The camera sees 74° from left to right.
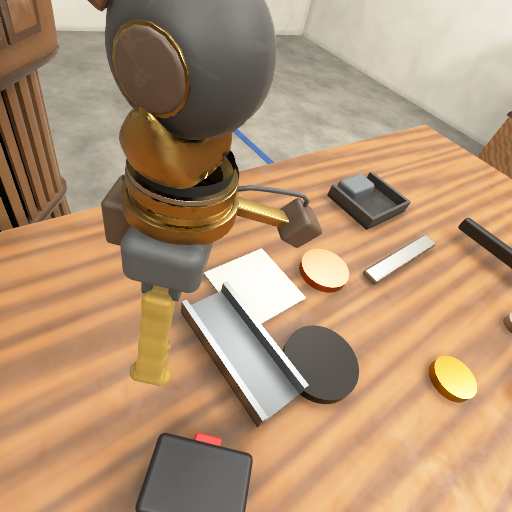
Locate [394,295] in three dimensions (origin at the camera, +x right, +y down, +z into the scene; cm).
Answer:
(22.7, 6.5, 55.8)

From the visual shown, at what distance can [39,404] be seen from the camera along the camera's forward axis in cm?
34.5

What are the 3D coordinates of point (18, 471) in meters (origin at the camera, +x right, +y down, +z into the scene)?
(-0.215, 0.195, 0.307)

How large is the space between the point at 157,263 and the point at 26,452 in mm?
272

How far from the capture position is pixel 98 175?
5.761 feet

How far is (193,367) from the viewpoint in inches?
15.95

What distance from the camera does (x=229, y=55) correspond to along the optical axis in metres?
0.124

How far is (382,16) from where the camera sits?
3.536m

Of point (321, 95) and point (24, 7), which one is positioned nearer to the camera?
point (24, 7)

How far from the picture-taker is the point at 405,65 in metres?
3.523

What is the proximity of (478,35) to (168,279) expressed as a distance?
3.937m

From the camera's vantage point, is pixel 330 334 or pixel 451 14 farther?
pixel 451 14

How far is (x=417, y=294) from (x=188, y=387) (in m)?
0.403

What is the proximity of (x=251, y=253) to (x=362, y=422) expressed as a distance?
278 millimetres

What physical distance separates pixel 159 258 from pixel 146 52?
100mm

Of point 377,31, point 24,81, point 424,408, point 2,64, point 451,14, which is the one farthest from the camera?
point 377,31

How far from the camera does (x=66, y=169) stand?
173.3 centimetres

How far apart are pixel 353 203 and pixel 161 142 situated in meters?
0.568

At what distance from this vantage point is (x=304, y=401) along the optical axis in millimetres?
408

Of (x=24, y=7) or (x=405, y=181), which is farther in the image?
(x=405, y=181)

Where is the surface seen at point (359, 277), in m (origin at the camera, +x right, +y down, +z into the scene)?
(0.173, 0.036, 0.568)

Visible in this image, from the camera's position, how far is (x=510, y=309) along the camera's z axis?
598 millimetres

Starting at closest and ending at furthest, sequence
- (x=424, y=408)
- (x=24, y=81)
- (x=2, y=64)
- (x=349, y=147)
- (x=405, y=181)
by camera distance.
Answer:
(x=424, y=408)
(x=2, y=64)
(x=24, y=81)
(x=405, y=181)
(x=349, y=147)
